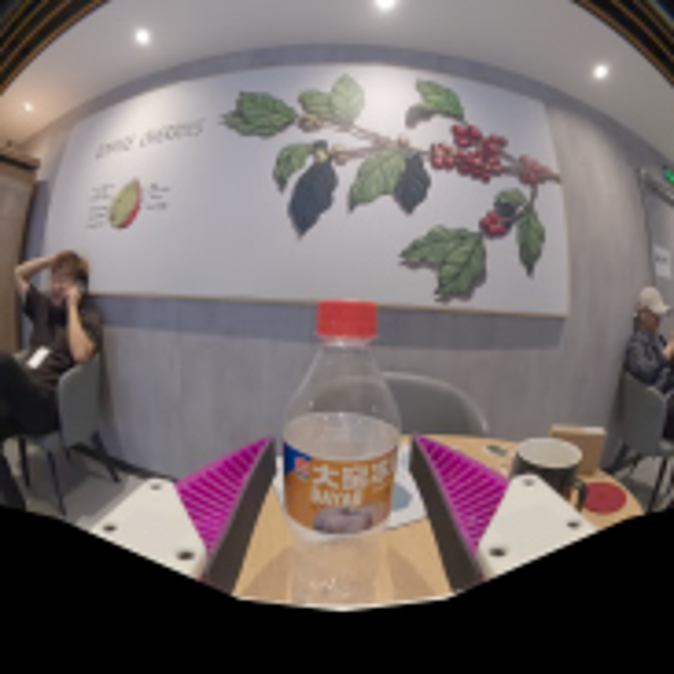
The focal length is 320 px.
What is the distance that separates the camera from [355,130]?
120.6 cm

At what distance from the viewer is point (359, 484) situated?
0.143m

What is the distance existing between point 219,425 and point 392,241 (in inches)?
44.29

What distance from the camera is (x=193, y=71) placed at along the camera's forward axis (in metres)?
1.173

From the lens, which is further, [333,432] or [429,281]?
[429,281]

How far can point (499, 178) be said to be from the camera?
1.213m

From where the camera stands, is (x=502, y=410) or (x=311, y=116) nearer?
(x=311, y=116)

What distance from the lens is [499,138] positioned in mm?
1191

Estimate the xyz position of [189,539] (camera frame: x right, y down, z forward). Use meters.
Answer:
(-0.041, 0.057, 0.069)

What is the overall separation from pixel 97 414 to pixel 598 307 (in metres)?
2.630

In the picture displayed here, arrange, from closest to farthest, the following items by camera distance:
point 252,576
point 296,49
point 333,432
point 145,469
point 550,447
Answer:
1. point 333,432
2. point 252,576
3. point 550,447
4. point 296,49
5. point 145,469

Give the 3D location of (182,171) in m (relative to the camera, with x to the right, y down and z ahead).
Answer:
(-0.731, -0.763, 1.235)

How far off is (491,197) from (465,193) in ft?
0.427

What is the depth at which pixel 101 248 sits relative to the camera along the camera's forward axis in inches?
50.35

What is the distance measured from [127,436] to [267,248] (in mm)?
1273

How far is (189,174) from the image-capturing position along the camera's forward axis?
123.7cm

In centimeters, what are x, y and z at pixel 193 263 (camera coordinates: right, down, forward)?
(-62.7, -31.3, 128.1)

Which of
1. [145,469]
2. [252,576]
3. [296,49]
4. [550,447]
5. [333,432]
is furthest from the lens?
[145,469]

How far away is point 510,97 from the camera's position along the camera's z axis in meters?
1.164

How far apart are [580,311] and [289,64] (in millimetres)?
1957

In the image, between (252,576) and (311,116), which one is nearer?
(252,576)

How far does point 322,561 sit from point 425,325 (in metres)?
1.234

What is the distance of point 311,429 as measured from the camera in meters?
0.145
